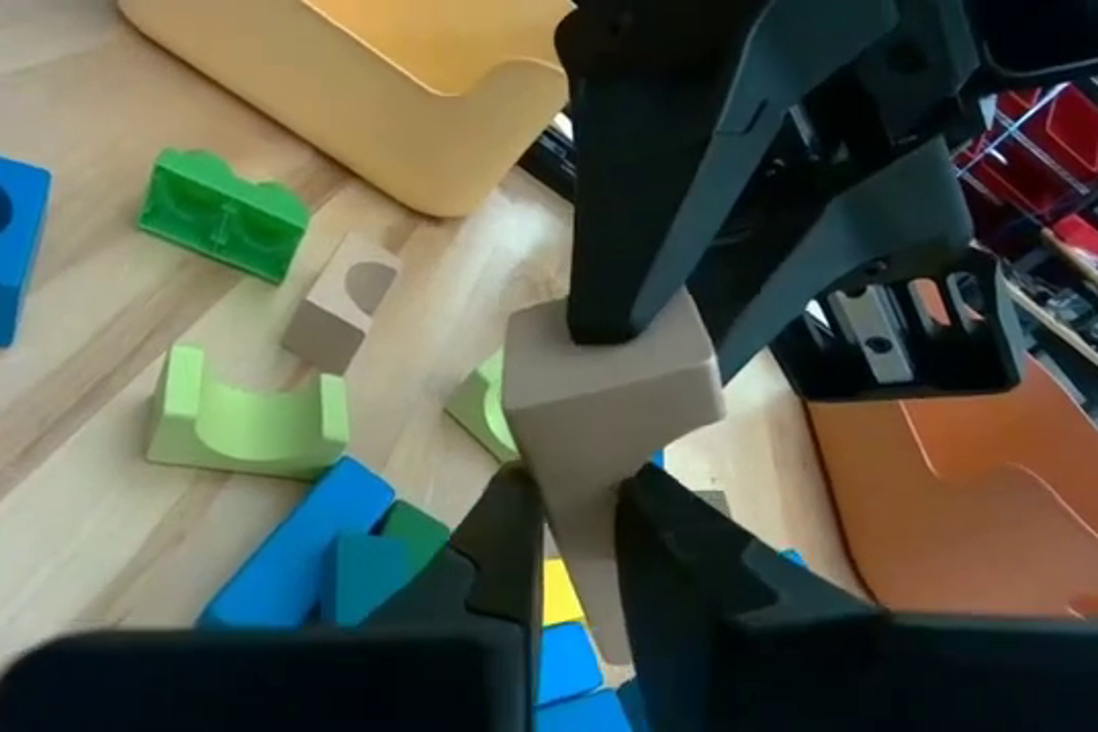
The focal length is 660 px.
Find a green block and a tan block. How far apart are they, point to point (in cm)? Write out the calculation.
Green block: pixel (234, 217), depth ≈ 27.9 cm
Tan block: pixel (328, 328), depth ≈ 26.9 cm
Offset in the image plane ≈ 6.4 cm
Depth offset = 27.9 - 26.9 = 1.0 cm
Distance = √(offset in the image plane² + depth offset²) = √(6.4² + 1.0²) = 6.5 cm
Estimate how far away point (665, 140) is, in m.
0.11
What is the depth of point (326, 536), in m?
0.22
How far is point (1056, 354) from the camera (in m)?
2.97
